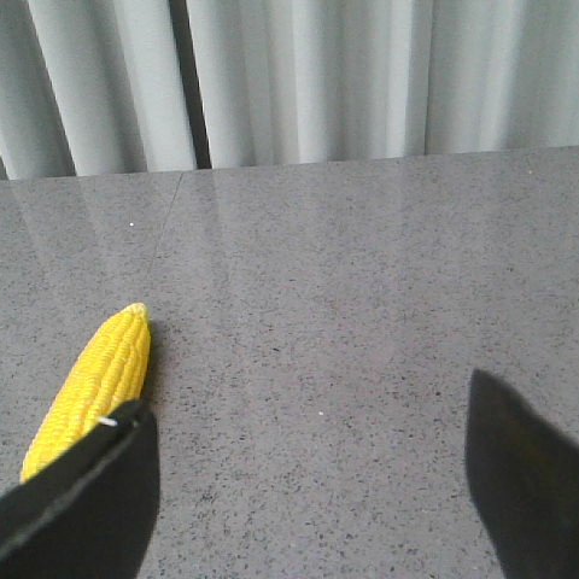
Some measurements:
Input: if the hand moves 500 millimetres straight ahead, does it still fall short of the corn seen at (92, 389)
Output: no
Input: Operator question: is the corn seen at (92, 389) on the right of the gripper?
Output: no
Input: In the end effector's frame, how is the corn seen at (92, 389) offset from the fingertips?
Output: left by 134 millimetres, down by 122 millimetres, forward by 219 millimetres
